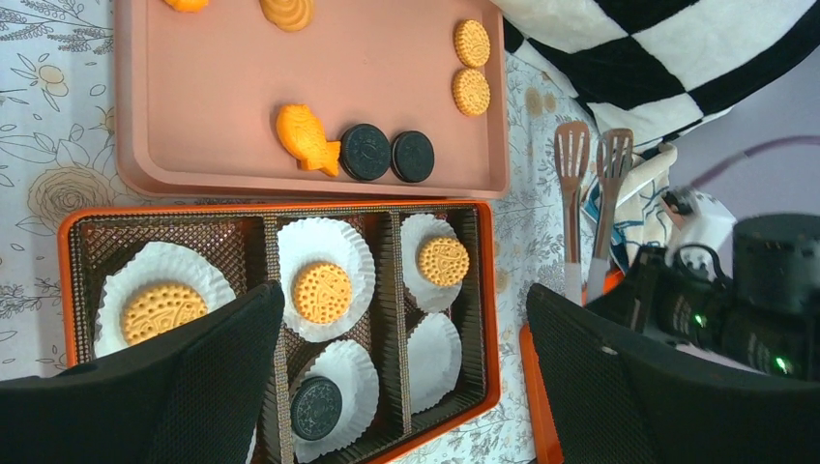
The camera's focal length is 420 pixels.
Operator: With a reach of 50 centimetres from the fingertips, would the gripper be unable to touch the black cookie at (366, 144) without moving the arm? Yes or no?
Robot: No.
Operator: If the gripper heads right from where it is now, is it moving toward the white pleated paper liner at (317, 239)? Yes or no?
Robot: No.
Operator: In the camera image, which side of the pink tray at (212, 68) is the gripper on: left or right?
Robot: right
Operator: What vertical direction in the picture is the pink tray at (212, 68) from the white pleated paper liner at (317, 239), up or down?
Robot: up
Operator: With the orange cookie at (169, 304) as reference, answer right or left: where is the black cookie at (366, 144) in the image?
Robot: right
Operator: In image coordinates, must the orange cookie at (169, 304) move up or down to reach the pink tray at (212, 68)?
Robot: up
